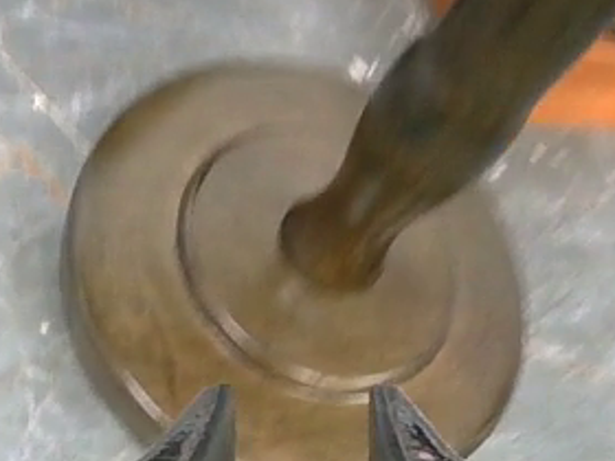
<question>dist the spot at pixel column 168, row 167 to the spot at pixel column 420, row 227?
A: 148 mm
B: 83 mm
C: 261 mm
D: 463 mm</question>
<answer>B</answer>
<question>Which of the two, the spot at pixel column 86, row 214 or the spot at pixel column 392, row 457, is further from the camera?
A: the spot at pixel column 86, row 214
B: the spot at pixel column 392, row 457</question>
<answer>A</answer>
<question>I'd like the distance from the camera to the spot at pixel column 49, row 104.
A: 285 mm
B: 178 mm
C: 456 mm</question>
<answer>A</answer>
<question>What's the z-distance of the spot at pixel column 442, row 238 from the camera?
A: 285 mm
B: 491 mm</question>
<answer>A</answer>
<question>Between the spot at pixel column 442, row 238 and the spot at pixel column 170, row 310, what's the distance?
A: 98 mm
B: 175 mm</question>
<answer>A</answer>
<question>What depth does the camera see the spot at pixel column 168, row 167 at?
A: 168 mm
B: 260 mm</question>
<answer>B</answer>
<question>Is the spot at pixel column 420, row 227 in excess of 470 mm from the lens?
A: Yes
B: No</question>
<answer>B</answer>
